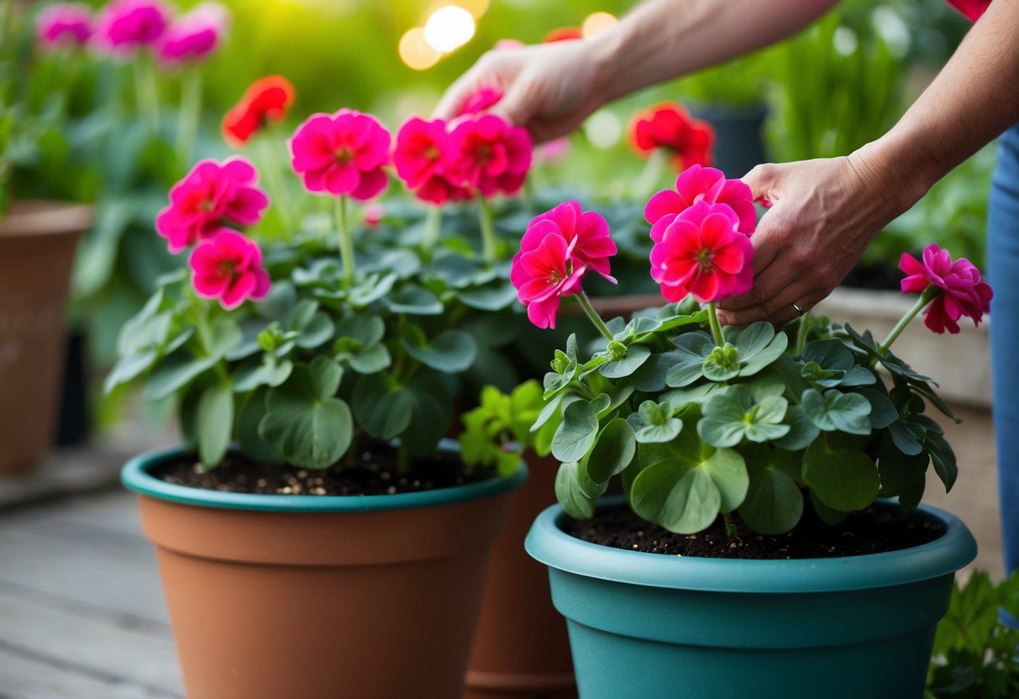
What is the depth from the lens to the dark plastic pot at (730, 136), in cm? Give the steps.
Edge pixels: (689, 111), (767, 111)
Actual span across the line of sight ≈ 18.7 cm
Span in the image = 767 - 689 = 78 px
Focal length ≈ 1180 px
Distance from the camera = focal length * actual span / span in the image = 1180 * 18.7 / 78 = 282.9 cm
